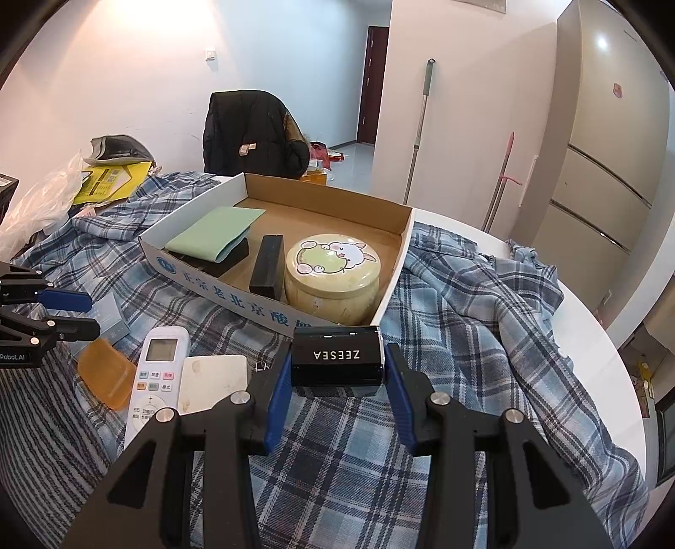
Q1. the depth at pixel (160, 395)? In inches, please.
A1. 5.0 inches

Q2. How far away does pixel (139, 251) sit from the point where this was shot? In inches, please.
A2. 10.2 inches

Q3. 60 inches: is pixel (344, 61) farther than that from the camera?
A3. yes

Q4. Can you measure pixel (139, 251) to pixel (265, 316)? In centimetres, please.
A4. 22.6 centimetres

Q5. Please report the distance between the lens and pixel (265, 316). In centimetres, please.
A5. 17.9 centimetres

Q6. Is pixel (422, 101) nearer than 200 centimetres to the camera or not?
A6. yes

